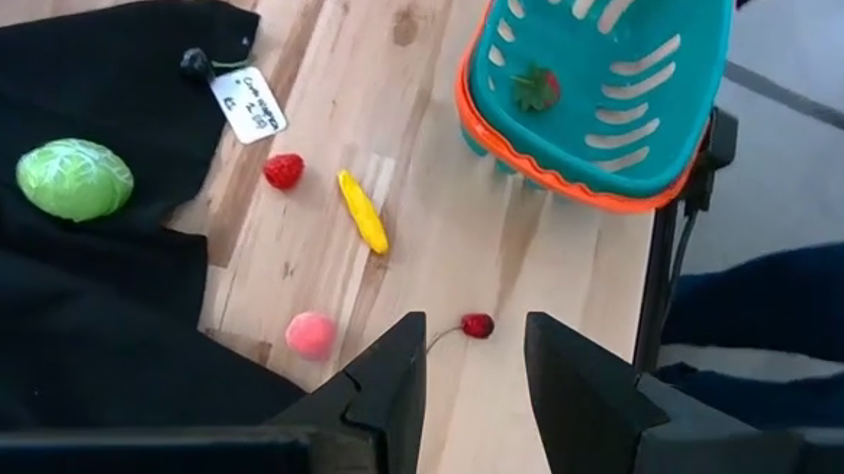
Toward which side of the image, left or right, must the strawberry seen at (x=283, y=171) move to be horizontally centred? Right.
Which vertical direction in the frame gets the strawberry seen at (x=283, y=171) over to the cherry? Down.
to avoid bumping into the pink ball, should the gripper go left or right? Right.
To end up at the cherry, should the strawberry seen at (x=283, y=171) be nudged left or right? Right.
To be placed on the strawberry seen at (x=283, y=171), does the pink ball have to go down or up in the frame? Up.
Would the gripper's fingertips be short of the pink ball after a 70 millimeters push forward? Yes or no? Yes.
